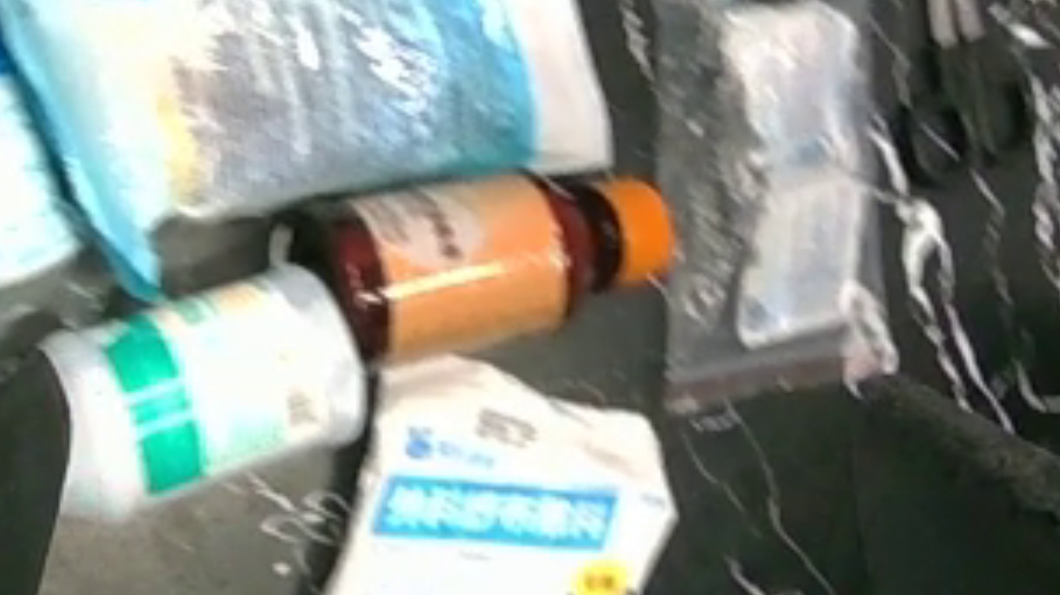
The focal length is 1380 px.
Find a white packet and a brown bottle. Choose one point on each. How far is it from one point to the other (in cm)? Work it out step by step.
White packet: pixel (512, 512), depth ≈ 37.0 cm
Brown bottle: pixel (460, 267), depth ≈ 33.5 cm
Difference in the image plane ≈ 6.8 cm
Depth difference = 37.0 - 33.5 = 3.5 cm
Total distance = √(difference in the image plane² + depth difference²) = √(6.8² + 3.5²) = 7.6 cm
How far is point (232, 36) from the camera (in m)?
0.33
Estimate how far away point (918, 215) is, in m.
0.46
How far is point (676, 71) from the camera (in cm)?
40.9
